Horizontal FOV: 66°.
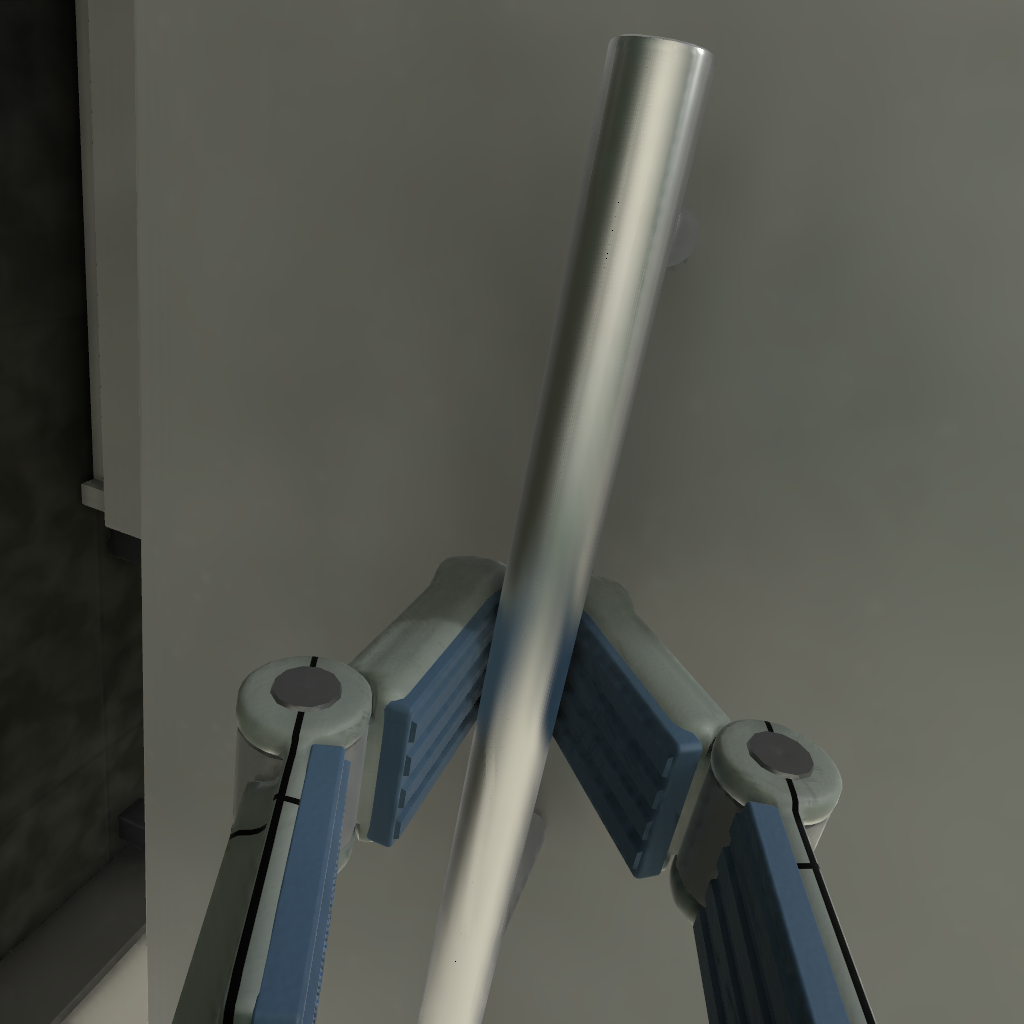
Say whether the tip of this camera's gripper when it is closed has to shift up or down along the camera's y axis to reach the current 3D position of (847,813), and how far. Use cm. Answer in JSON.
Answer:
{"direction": "down", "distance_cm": 3.5}

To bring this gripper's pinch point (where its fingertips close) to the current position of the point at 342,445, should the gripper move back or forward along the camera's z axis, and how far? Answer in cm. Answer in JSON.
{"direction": "forward", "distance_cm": 3.6}

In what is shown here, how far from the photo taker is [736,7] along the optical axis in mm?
114

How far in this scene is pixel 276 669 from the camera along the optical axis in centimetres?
9.1

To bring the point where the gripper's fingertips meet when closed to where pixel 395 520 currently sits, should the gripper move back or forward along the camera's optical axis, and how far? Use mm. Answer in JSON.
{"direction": "forward", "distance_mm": 38}

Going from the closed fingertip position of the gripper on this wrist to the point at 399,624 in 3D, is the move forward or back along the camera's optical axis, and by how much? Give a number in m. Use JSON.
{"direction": "back", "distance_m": 0.018}

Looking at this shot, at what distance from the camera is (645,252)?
8.9cm

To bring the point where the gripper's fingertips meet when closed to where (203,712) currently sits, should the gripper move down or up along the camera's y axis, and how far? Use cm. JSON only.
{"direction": "down", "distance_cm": 2.9}

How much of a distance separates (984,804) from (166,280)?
7.34 inches

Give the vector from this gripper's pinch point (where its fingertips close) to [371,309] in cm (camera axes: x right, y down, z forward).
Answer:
(-2.9, -6.1, 2.4)

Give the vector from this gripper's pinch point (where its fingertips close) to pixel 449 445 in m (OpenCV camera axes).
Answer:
(-0.014, -0.036, 0.028)

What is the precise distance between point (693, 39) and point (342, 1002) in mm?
244

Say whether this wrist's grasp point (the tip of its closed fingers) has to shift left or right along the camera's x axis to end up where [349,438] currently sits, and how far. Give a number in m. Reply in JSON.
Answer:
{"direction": "left", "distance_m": 0.035}

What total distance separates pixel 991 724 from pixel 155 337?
178 mm

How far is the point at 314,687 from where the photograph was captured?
0.09 metres

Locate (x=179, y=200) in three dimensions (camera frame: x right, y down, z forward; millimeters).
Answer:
(-66, -61, 155)

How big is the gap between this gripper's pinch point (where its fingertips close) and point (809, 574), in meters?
0.05

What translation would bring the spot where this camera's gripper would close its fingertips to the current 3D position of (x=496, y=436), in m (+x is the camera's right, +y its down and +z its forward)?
(-0.005, -0.037, 0.024)

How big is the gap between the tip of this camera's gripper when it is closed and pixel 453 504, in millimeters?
42

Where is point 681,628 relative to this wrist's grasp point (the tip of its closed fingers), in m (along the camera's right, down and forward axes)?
(0.030, -0.001, 0.024)
